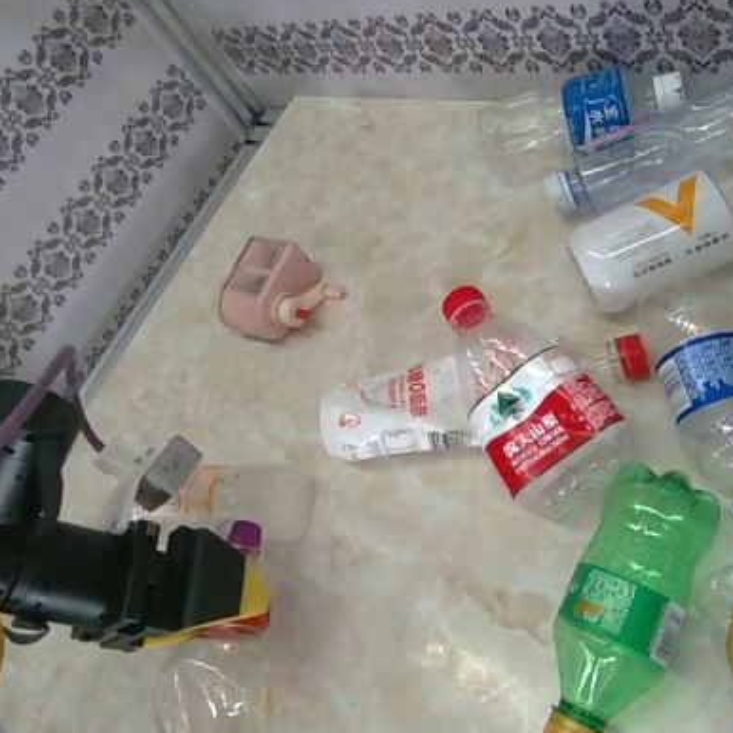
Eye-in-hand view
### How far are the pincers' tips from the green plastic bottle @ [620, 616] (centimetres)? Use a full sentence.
Measured at the fingertips, my distance to the green plastic bottle @ [620, 616] is 34.1 cm.

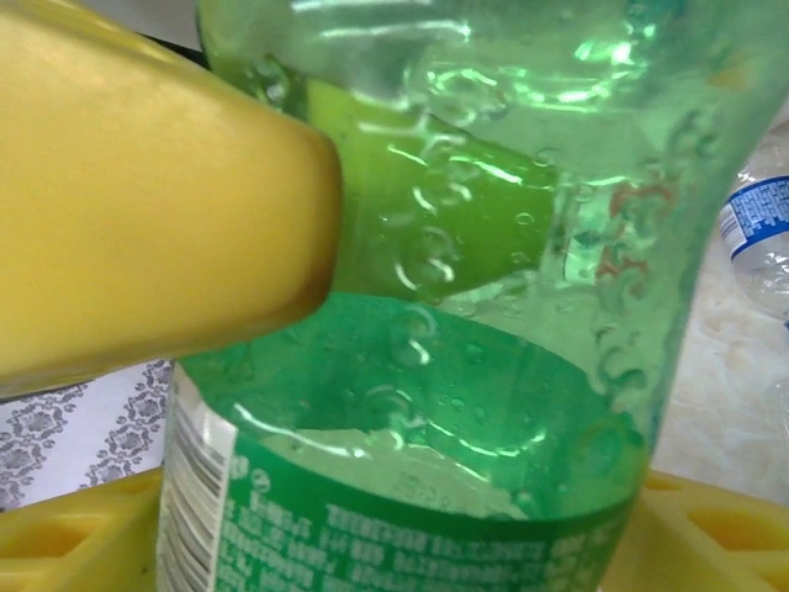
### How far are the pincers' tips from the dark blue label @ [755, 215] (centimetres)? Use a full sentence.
Measured at the fingertips, my distance to the dark blue label @ [755, 215] is 35.0 cm.

